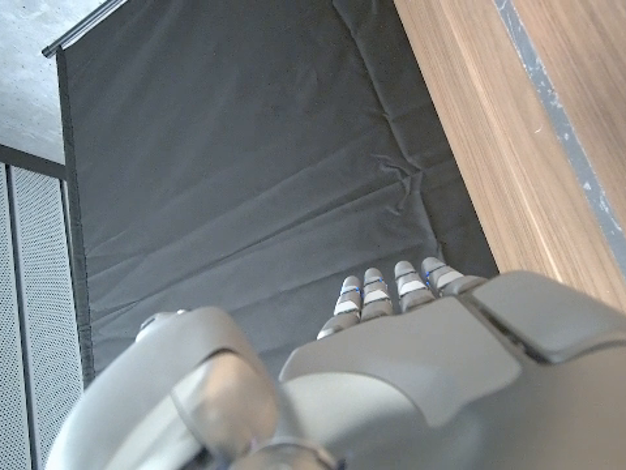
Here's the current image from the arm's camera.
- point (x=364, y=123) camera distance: 54.5 centimeters
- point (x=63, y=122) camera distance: 84.1 centimeters
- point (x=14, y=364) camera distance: 108.8 centimeters
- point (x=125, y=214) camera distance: 70.6 centimeters
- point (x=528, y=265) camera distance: 33.3 centimeters
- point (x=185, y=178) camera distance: 66.5 centimeters
